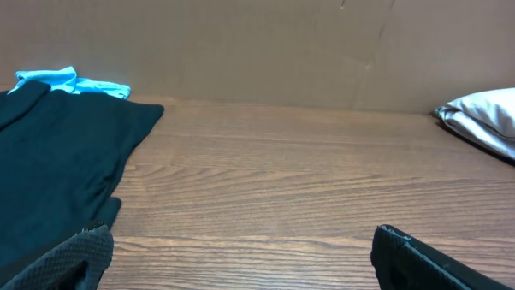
Before grasping the black garment @ (54, 139), does the gripper need to go left? Return a boolean. Answer: True
how far is the black garment @ (54, 139) in front of gripper along the direction its pointing Answer: Approx. 275mm
